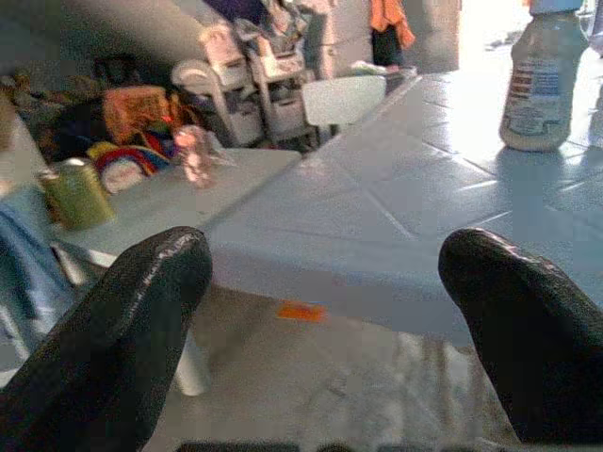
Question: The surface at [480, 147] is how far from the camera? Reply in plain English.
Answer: Looks like 406mm.

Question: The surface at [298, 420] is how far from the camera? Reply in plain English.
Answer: Looks like 924mm.

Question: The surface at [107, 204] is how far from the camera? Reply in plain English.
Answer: Looks like 1086mm.

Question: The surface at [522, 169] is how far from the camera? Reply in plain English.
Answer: Looks like 345mm.

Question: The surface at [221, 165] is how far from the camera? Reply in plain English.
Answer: Looks like 1297mm.

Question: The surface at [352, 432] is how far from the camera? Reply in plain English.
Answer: Looks like 881mm.

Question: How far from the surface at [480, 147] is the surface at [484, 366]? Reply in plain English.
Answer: Close to 372mm.

